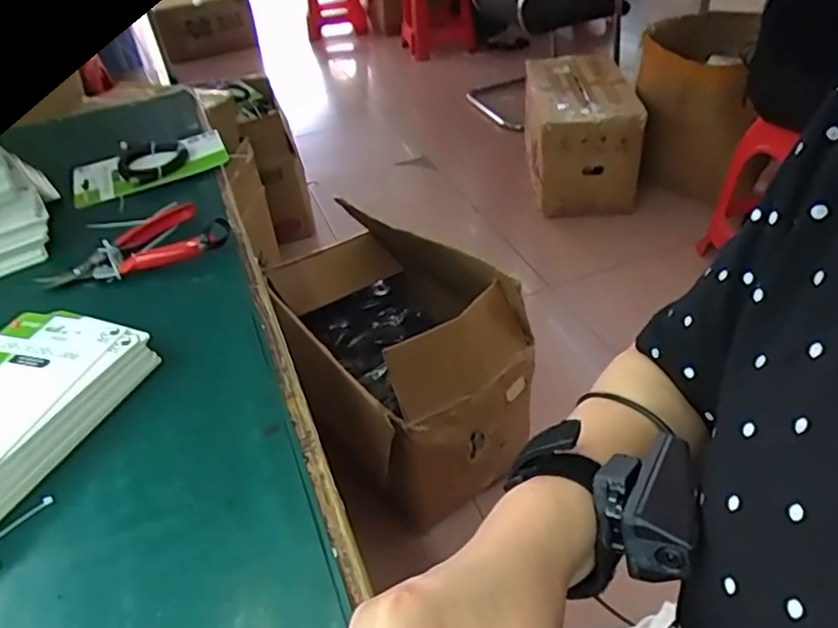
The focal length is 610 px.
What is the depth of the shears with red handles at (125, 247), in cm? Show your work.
Edges: (35, 281), (227, 221)
Real span ≈ 19.3 cm
Span in pixels = √((227 - 35)² + (281 - 221)²) = 201 px
Distance = focal length · real span / span in pixels = 610 · 19.3 / 201 = 58.6 cm
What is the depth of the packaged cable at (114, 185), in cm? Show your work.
Edges: (72, 189), (225, 147)
Real span ≈ 18.6 cm
Span in pixels = √((225 - 72)² + (189 - 147)²) = 159 px
Distance = focal length · real span / span in pixels = 610 · 18.6 / 159 = 71.4 cm
